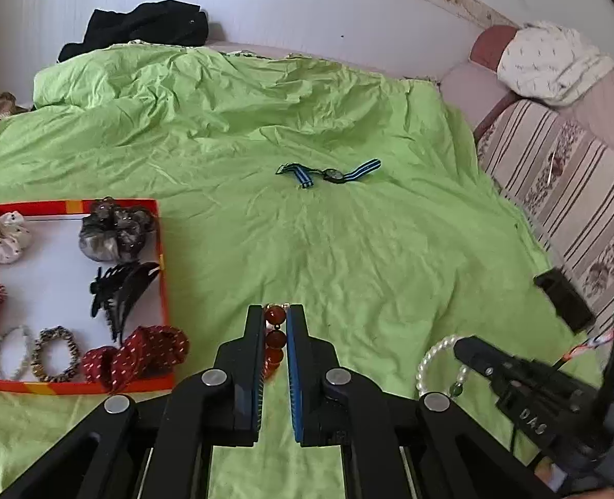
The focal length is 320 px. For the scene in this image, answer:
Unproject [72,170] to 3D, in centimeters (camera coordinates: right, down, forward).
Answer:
(-39.7, -13.1, 42.1)

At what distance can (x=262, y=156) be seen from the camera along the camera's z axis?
596mm

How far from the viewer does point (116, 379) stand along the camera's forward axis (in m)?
0.184

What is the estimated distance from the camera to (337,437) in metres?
0.068

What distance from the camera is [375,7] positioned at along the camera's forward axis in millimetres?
749

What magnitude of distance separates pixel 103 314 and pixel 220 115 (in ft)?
1.578

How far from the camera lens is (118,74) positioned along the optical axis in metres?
0.536

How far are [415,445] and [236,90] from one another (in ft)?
2.238

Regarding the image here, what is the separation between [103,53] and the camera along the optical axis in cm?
50.8

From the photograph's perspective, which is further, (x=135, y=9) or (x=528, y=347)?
(x=135, y=9)

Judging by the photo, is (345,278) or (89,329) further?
(345,278)

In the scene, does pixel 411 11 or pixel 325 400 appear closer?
pixel 325 400

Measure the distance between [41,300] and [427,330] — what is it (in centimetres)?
43.8

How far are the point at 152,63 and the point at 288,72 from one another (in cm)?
31.6

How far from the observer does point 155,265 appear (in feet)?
1.032

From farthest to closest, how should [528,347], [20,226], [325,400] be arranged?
1. [528,347]
2. [20,226]
3. [325,400]

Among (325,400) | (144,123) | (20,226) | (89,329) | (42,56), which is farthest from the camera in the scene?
(42,56)

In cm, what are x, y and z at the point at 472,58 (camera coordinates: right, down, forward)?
(60.2, -65.1, 85.8)

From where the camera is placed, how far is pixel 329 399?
0.077m

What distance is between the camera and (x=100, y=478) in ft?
0.130

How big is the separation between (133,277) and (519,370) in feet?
1.135

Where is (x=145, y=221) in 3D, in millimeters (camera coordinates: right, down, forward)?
(-193, -32, 346)

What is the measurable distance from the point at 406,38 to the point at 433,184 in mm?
573
